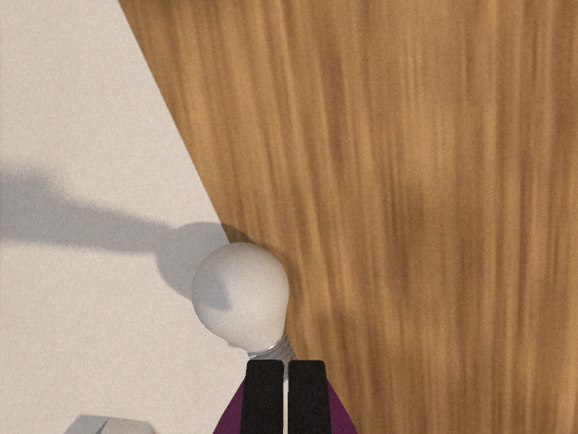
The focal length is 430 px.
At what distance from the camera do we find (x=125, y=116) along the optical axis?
158 mm

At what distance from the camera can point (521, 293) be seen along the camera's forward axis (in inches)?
7.23

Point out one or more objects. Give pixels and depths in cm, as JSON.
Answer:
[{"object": "bulb", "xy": [245, 300], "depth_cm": 14.2}]

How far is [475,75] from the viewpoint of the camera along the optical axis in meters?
0.16

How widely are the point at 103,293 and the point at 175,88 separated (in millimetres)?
90

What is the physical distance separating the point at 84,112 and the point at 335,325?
0.13 m

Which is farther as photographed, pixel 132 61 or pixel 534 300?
pixel 534 300

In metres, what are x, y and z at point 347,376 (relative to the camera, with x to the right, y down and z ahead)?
(0.026, 0.072, 0.195)

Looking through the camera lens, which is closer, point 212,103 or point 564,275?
point 212,103

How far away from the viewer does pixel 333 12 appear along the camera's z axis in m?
0.15

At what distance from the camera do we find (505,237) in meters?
0.18

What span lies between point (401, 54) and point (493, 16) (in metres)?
0.03

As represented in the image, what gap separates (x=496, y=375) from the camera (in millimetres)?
195

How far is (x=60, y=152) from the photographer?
16.2 cm

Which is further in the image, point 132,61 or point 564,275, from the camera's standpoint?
point 564,275

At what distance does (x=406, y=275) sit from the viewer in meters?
0.18

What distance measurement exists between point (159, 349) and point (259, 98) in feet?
0.38

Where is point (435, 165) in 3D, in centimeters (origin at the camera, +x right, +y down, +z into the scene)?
(5.6, -2.0, 16.7)
